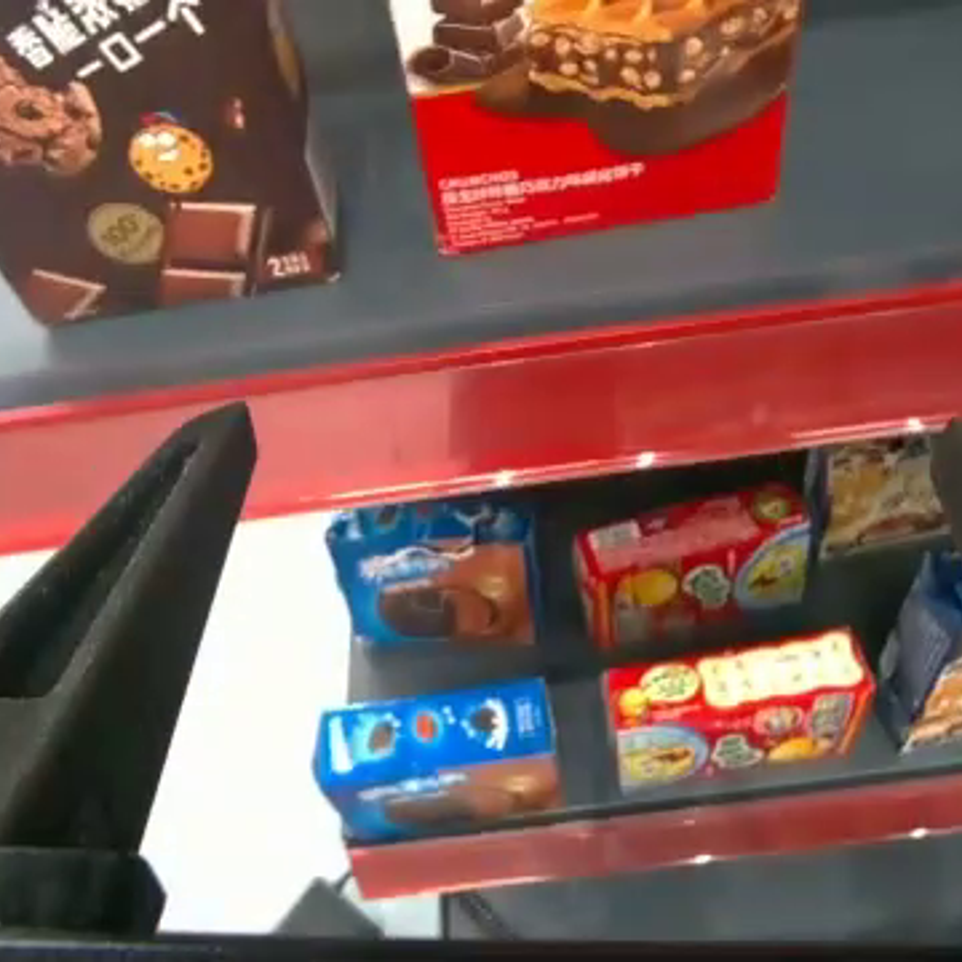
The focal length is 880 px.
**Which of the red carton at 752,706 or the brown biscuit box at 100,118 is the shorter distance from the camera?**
brown biscuit box

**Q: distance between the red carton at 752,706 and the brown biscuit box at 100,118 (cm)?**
41.5

